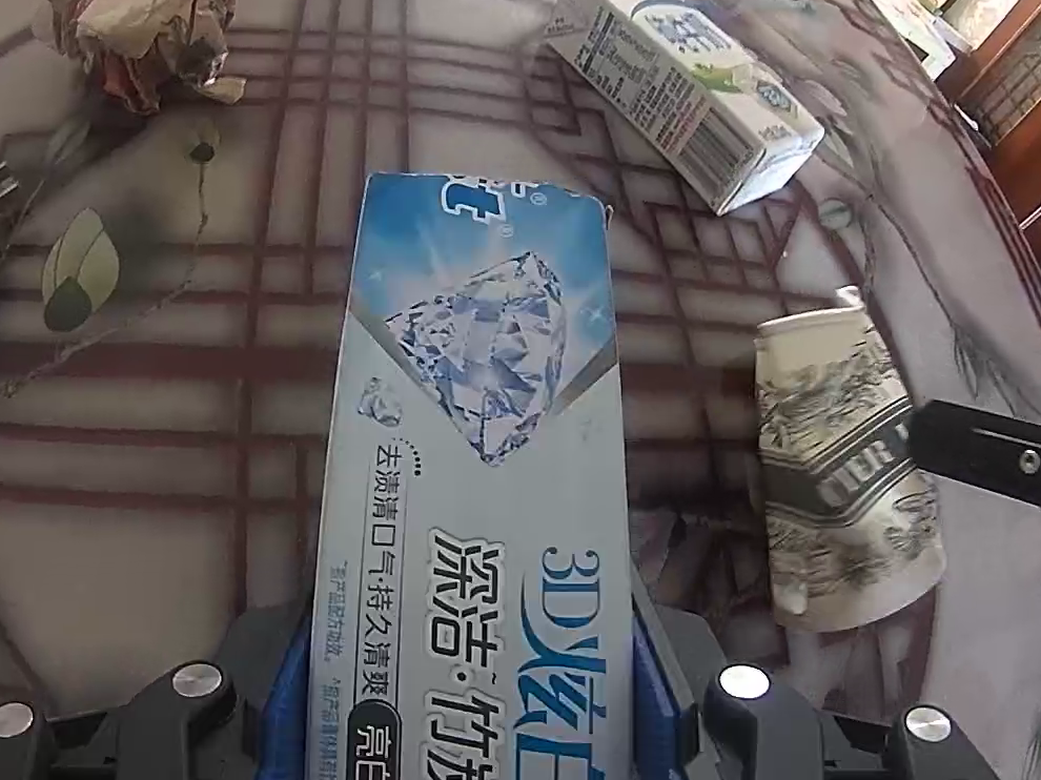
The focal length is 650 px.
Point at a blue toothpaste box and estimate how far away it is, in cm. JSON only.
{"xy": [468, 742], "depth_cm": 8.1}
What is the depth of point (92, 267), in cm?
16.1
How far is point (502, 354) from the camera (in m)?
0.105
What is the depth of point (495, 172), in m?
0.208
